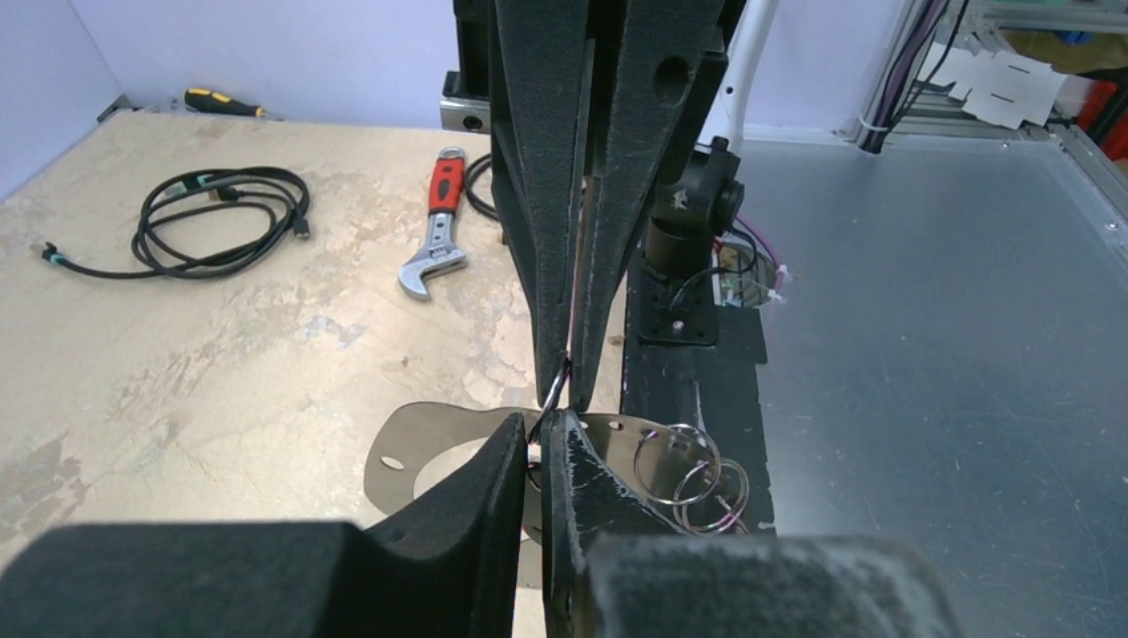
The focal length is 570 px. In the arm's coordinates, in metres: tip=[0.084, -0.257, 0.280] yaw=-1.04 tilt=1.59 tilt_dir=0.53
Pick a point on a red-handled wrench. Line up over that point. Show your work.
Red-handled wrench: at (440, 258)
Where the gripper would land: (542, 417)
Gap right in the image ~ -0.119 m
Gap up in the image ~ 0.348 m
Image right, in the arm's axes = (cos(yaw), sin(yaw)) = (cos(-1.04), sin(-1.04)) = (0.506, -0.862)
Image up, in the arm's axes = (-sin(yaw), cos(yaw)) = (0.862, 0.506)
Move = gap right * image right + gap up * image up = -0.119 * (0.506, -0.862) + 0.348 * (0.862, 0.506) = (0.240, 0.279) m
Goal = tip + move = (0.084, -0.257) + (0.240, 0.279) = (0.324, 0.022) m
Length of the move = sqrt(0.240**2 + 0.279**2) = 0.368 m
Lined up to begin with (within 0.02 m)? 0.368 >= 0.02, so no
